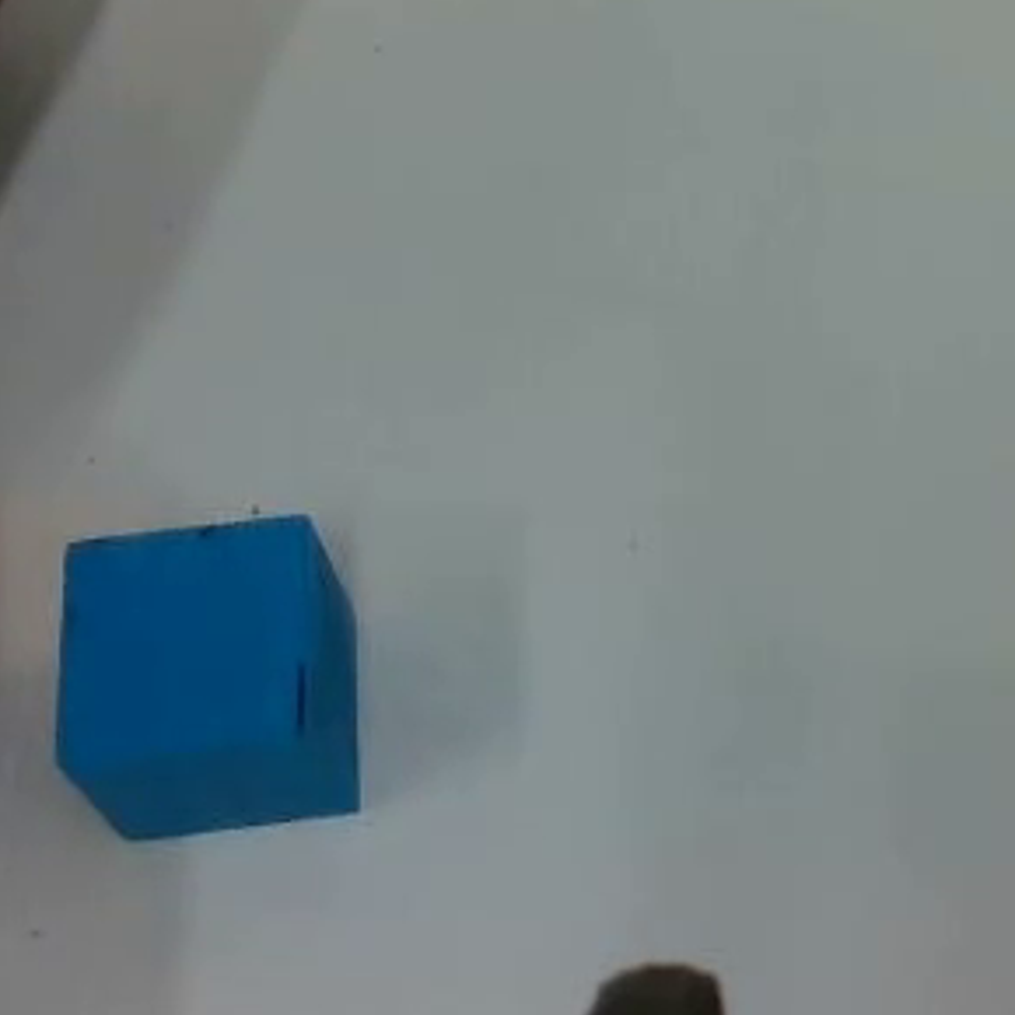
In the real world, how wide is the blue cube, in meters? Reply in plain English.
Answer:
Best guess: 0.063 metres.
